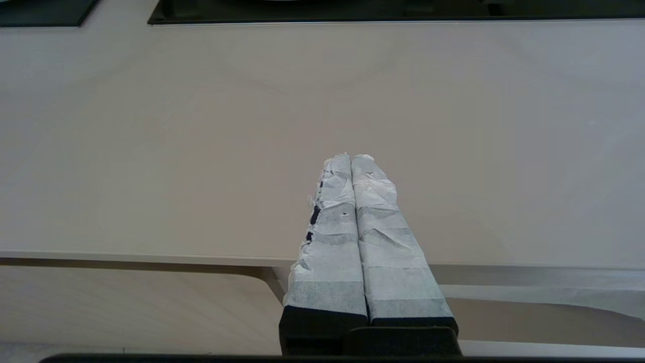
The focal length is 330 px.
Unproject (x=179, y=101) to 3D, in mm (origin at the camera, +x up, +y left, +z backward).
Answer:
(84, 142, -322)

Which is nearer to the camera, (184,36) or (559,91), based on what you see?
(559,91)

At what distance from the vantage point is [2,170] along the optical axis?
0.28m

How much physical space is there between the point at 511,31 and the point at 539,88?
9.2 centimetres

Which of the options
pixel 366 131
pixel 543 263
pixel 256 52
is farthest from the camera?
pixel 256 52

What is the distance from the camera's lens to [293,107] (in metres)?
0.31

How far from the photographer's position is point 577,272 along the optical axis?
0.22 m

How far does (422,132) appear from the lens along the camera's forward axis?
287mm

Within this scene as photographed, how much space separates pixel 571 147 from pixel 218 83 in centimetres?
32.9

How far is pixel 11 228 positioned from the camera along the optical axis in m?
0.25

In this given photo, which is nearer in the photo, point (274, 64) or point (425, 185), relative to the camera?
point (425, 185)

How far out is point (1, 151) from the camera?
0.30 metres

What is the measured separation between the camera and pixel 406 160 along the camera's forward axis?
10.71 inches

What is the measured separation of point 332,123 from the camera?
297 mm

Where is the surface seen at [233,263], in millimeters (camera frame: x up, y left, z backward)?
(-55, 63, -230)

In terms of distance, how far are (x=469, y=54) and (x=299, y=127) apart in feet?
0.66

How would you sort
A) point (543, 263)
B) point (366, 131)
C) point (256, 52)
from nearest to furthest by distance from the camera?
point (543, 263) < point (366, 131) < point (256, 52)

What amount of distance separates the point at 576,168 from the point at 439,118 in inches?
4.50

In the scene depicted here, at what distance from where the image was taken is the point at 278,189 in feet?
0.85

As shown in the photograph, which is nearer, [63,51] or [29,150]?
[29,150]

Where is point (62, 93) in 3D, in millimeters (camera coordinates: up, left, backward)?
(96, 270, -336)

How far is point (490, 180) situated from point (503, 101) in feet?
0.31

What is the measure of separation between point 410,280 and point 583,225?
22.5cm
